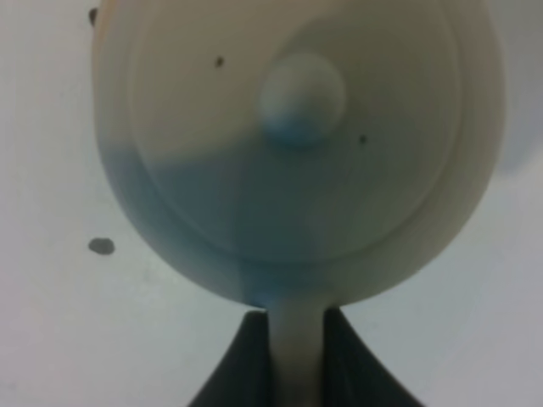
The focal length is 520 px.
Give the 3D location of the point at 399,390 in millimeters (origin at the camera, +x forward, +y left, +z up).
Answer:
(83, -20, -30)

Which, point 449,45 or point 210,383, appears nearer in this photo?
point 210,383

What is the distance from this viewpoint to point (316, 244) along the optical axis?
0.559 feet

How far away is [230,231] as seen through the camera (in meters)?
0.17

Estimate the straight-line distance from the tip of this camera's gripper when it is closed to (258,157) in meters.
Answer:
0.06

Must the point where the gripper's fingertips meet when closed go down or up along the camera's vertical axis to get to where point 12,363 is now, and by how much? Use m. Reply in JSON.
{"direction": "down", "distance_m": 0.033}

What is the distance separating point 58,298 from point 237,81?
11.0 centimetres

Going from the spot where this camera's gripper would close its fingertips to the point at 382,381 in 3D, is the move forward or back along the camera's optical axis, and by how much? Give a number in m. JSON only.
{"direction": "back", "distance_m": 0.035}

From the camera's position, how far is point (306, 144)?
161mm

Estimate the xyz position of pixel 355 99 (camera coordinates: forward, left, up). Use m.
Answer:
(0.157, -0.025, 0.032)

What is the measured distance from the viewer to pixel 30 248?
0.628 ft

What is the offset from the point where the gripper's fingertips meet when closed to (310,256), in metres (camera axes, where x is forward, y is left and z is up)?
(0.052, -0.010, 0.012)

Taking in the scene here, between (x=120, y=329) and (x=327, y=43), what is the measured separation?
0.13 metres

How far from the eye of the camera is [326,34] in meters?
0.15

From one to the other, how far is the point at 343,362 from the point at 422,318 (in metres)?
0.12

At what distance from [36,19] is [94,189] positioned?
0.06 metres

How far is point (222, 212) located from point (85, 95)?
0.196ft

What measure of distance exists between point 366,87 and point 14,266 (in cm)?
14.2

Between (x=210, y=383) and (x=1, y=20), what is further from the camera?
(x=1, y=20)

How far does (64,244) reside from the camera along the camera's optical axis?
190mm

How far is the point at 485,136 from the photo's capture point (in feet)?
0.55

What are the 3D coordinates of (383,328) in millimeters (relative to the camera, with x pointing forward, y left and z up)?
(197, -42, -47)

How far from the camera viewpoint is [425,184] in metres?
0.17

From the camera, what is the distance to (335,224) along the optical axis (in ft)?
0.55
